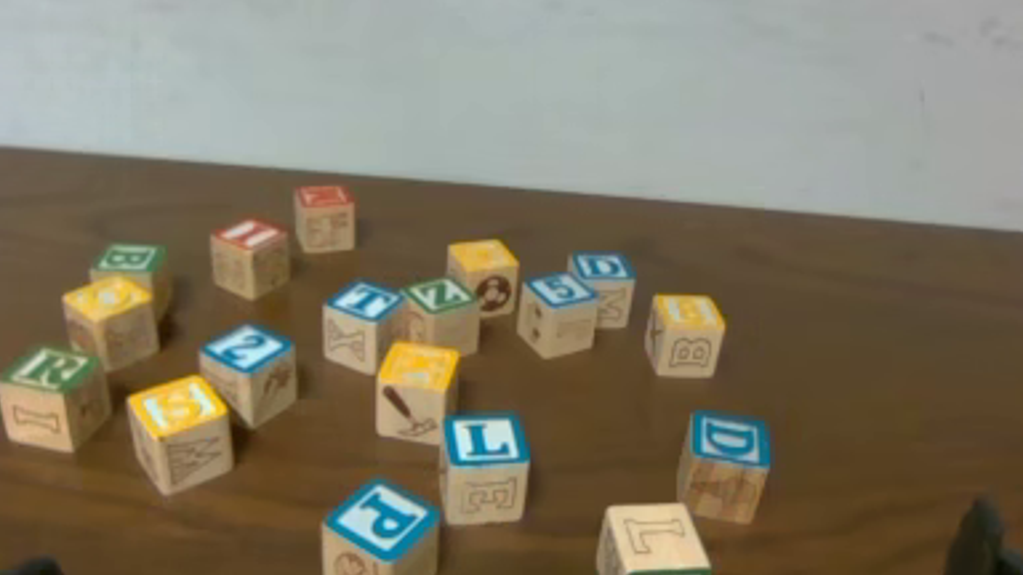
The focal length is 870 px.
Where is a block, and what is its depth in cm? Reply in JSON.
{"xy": [382, 525], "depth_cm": 28.5}
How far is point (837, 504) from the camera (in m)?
0.364
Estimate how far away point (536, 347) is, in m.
0.443
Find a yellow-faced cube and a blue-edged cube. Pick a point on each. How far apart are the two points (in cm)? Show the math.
Yellow-faced cube: pixel (179, 416), depth ~ 33.0 cm
Blue-edged cube: pixel (483, 456), depth ~ 32.1 cm
Gap in the image plane ~ 11.7 cm
Depth gap = 33.0 - 32.1 = 0.9 cm
Total distance = sqrt(gap in the image plane**2 + depth gap**2) = sqrt(11.7**2 + 0.9**2) = 11.7 cm
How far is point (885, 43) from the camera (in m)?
0.563
